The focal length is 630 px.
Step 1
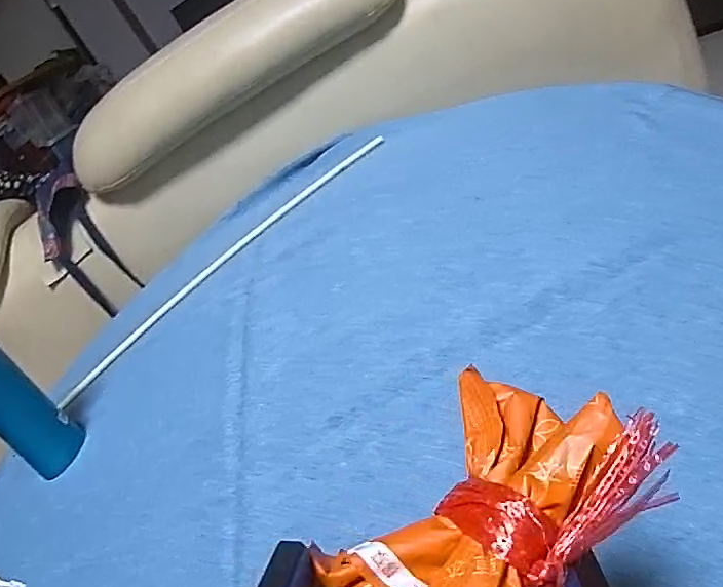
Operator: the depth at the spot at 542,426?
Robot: 0.126 m
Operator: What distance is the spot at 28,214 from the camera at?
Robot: 1.007 m
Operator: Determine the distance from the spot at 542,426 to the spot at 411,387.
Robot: 0.233 m
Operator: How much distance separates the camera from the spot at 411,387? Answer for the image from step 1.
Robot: 0.358 m
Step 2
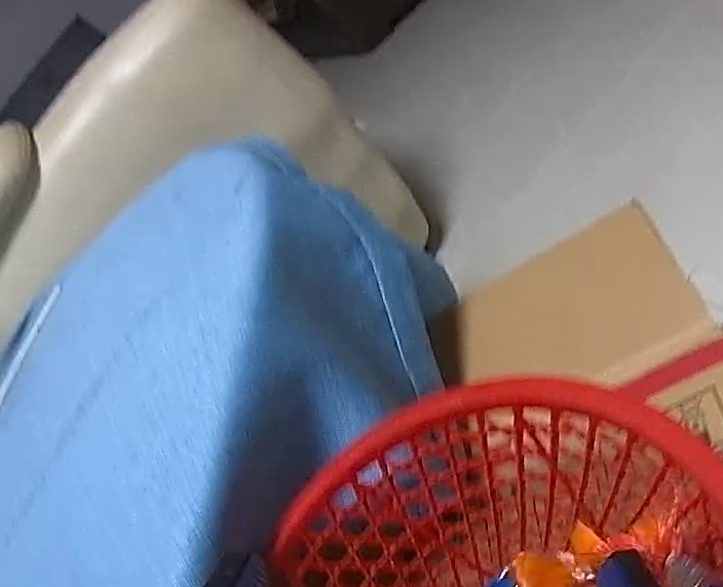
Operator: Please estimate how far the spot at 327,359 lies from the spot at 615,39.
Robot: 1.429 m
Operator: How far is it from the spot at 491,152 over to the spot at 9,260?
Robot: 1.068 m
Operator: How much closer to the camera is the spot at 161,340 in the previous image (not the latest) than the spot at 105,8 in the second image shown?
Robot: 3.436 m
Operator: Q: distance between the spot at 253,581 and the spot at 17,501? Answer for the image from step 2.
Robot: 0.465 m
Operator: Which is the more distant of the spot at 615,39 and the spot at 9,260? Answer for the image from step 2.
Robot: The spot at 615,39
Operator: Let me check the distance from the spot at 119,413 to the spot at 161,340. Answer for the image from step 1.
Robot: 0.105 m
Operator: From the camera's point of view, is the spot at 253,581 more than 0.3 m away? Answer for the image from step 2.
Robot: Nope
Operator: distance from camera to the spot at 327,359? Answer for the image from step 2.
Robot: 0.326 m
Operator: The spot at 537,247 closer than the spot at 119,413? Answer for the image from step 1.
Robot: Yep
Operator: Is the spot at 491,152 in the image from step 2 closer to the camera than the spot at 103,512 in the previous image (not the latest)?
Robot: Nope
